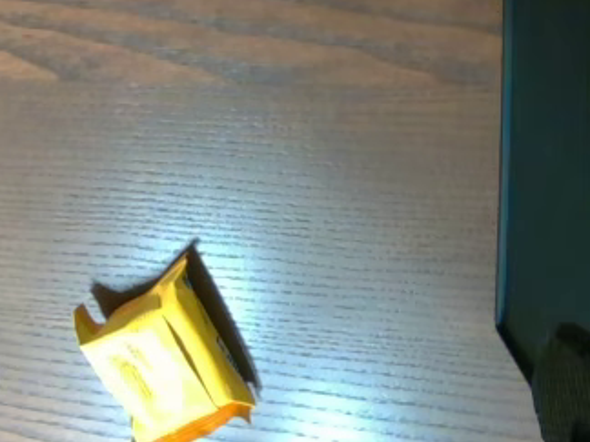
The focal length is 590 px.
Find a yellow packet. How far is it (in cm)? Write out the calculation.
Position in the image: (159, 359)
Endpoints: (103, 383), (218, 337)
Apparent size = √((218 − 103)² + (383 − 337)²) = 124 px
Real size ≈ 5.1 cm
Depth = focal length × real size / apparent size = 590 × 5.1 / 124 = 24.3 cm
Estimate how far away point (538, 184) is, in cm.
20.6
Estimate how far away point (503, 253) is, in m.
0.25
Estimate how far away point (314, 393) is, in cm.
26.6
